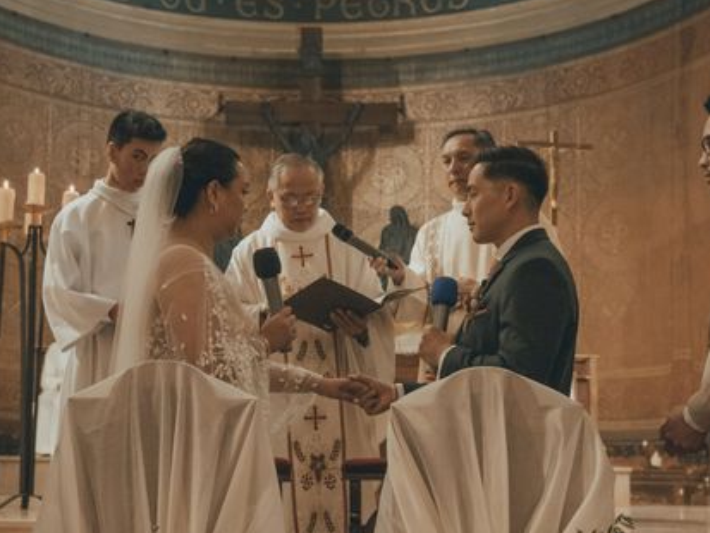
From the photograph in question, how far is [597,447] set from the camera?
9.91 feet

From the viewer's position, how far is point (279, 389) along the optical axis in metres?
4.34

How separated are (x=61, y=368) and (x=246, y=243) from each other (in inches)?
124

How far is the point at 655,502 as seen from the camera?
343 inches

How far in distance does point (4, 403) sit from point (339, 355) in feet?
16.6

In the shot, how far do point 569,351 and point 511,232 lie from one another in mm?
366

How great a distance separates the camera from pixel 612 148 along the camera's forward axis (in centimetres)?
993

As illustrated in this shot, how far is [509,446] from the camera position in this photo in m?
3.08

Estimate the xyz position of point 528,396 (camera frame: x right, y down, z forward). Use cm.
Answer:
(40, 30, 307)

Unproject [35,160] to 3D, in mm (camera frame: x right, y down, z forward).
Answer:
(-2381, -787, 9928)

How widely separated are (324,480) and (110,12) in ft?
20.9

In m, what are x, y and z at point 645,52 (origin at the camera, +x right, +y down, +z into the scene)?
(2.10, -1.55, 9.79)

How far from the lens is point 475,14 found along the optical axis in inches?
424

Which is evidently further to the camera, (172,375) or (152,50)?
(152,50)

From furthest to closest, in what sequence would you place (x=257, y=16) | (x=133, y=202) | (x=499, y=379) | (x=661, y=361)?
(x=257, y=16) → (x=661, y=361) → (x=133, y=202) → (x=499, y=379)

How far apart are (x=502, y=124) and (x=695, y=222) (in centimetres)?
197

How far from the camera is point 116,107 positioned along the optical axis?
10.5 metres

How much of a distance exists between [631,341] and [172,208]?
6517mm

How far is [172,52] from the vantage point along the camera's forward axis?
10.8 metres

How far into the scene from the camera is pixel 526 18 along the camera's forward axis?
10.5 meters

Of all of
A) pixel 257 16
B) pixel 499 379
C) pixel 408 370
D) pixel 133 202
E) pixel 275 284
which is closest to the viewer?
pixel 499 379

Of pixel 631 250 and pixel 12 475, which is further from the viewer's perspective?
pixel 631 250

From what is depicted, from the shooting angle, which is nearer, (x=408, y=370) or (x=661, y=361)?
(x=408, y=370)
